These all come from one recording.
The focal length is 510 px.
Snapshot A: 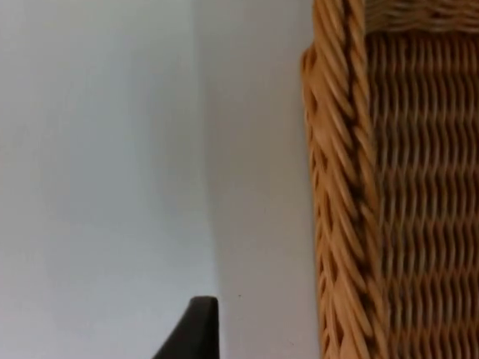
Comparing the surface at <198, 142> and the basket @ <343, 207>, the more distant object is the surface at <198, 142>.
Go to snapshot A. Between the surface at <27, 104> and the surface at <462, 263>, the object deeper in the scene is the surface at <462, 263>.
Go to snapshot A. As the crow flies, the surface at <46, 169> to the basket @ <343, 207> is 0.114m.
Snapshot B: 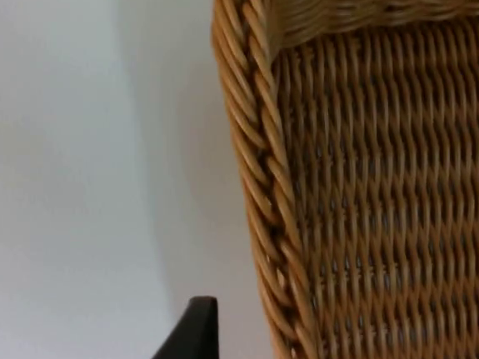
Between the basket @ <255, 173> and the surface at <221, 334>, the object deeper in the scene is the surface at <221, 334>.
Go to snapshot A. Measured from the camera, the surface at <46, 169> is 0.199m away.
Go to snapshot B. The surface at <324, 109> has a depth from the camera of 0.210m.
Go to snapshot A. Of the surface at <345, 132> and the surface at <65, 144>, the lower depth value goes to the surface at <345, 132>.
